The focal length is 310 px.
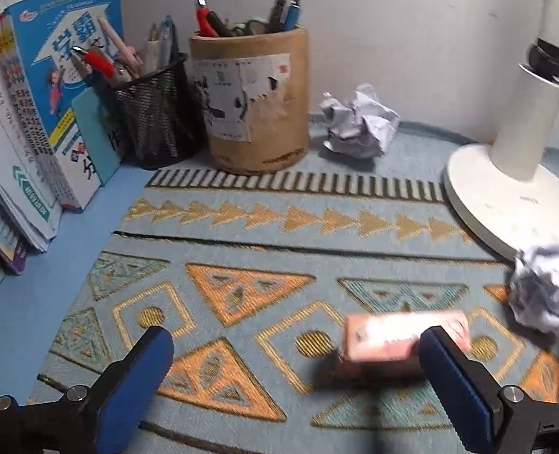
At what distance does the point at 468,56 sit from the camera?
22.3 cm

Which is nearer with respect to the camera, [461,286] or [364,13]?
[461,286]

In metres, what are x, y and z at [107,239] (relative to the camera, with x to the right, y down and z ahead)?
(-0.143, 0.009, 0.226)

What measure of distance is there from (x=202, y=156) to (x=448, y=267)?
24.3 cm

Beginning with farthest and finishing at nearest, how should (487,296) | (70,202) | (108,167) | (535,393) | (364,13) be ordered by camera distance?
(108,167), (70,202), (364,13), (487,296), (535,393)

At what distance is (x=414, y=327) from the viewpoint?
0.111 metres

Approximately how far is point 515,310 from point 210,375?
18.3 cm

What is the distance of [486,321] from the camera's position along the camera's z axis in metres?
0.149

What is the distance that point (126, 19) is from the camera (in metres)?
0.246

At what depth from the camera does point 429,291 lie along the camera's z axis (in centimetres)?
17.0

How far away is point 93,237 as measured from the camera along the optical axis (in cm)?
23.0

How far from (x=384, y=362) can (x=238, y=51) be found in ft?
0.683

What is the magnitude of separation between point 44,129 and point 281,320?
241 millimetres

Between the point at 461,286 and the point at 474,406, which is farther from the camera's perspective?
the point at 461,286

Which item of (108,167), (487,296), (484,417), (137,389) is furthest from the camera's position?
(108,167)

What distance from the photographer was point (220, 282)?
189 mm

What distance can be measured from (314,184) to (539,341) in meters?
0.209

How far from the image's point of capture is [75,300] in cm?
18.4

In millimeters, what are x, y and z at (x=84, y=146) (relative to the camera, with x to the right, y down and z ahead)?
(-190, -81, 247)

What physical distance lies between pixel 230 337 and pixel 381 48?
0.907ft

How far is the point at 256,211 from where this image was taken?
0.766 ft

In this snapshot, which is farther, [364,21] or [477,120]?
[477,120]

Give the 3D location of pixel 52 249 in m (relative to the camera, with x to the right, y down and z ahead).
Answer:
(-0.210, 0.018, 0.225)
